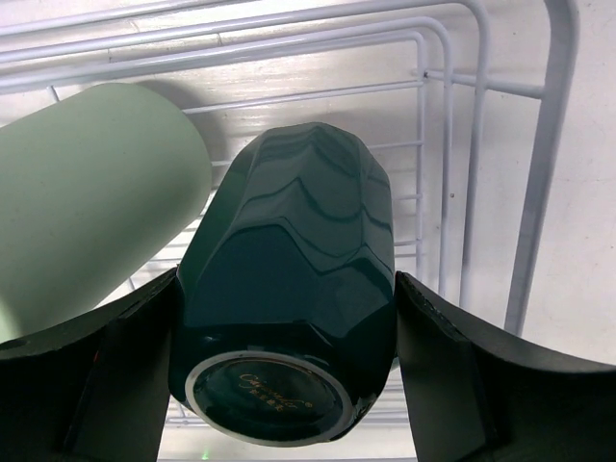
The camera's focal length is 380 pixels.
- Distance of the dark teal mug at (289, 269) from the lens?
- It's about 9.8 cm away.
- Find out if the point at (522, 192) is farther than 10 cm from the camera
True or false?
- true
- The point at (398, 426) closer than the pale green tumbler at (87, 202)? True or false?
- false
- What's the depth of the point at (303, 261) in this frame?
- It's 10.0 cm away.
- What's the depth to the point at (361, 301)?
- It's about 10.1 cm away.
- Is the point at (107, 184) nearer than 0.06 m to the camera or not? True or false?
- false
